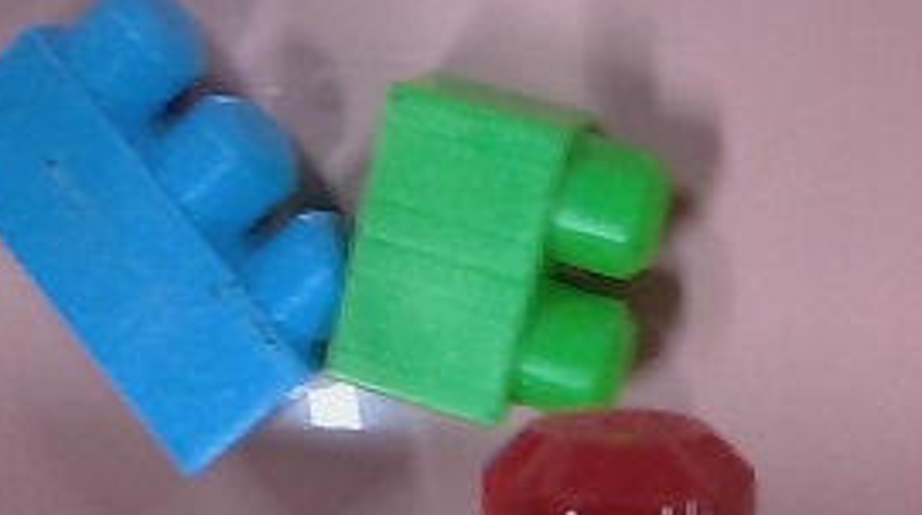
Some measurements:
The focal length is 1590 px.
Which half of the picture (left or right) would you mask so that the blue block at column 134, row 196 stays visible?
right
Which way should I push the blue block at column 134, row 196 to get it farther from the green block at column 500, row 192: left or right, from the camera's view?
left
